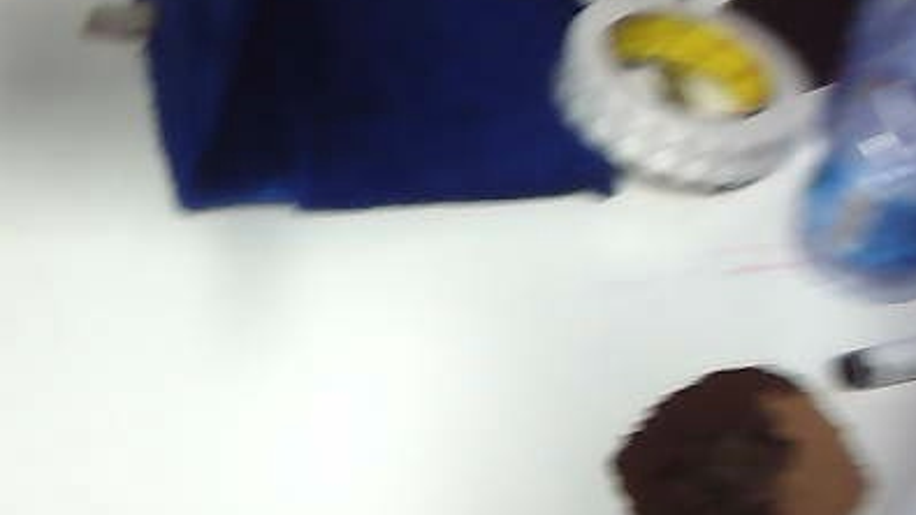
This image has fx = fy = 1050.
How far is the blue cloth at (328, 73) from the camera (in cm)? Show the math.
Real size ≈ 20.0 cm
Edge pixels: (153, 81), (551, 65)
Apparent size = √((551 - 153)² + (81 - 65)²) = 398 px
Depth = focal length · real size / apparent size = 1050 · 20.0 / 398 = 52.8 cm
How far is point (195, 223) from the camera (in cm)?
47.7
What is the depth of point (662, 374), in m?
0.427
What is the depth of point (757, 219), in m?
0.484
